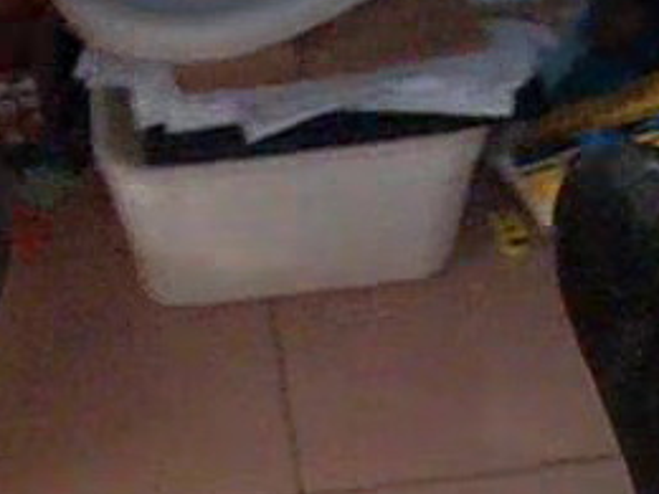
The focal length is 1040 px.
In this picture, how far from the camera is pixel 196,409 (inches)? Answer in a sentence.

The camera sees pixel 196,409 at a depth of 35.5 inches.

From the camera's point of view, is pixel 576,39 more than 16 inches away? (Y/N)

Y

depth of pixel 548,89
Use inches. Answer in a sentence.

The camera is separated from pixel 548,89 by 36.1 inches.

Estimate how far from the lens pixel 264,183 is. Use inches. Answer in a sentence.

Relative to the camera, pixel 264,183 sits at a depth of 32.3 inches.

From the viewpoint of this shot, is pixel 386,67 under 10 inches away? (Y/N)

N

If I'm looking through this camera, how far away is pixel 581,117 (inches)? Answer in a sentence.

The z-distance from the camera to pixel 581,117 is 35.6 inches.

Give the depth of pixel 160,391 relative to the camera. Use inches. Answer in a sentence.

The camera is separated from pixel 160,391 by 35.8 inches.

